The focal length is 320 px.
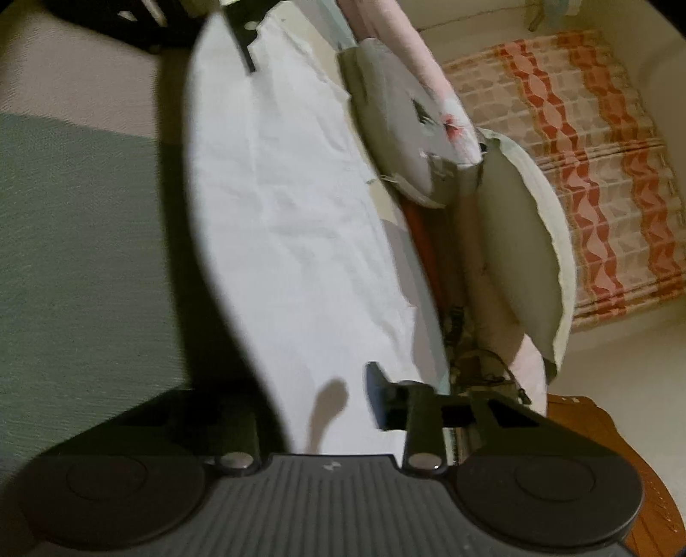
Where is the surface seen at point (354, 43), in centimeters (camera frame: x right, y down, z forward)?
(6.0, -66.1, 64.8)

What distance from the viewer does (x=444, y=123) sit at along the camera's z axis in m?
0.598

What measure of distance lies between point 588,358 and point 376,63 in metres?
2.354

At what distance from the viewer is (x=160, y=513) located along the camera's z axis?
3.8cm

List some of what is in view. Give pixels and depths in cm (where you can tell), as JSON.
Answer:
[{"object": "orange-and-white patterned mat", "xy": [600, 180]}, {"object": "grey round cushion", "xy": [398, 141], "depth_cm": 39.4}, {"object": "pale cream pillow", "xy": [519, 248], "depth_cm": 46.6}]

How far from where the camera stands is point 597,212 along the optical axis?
168.3cm

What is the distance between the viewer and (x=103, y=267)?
8.1 cm

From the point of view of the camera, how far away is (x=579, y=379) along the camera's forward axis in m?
1.532

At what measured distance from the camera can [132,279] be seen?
9.0 centimetres

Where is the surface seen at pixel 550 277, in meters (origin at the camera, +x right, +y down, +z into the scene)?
(0.350, -0.029, 0.426)

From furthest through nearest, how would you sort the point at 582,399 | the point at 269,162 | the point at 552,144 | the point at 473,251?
the point at 552,144
the point at 582,399
the point at 473,251
the point at 269,162

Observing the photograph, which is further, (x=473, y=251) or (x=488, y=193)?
(x=473, y=251)

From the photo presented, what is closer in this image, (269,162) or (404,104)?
(269,162)

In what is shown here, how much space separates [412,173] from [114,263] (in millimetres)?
419

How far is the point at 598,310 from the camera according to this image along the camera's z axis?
1.734 metres

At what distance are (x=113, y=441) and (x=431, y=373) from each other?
41.2cm

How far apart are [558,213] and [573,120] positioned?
7.329 ft

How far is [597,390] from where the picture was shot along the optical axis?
1323 millimetres
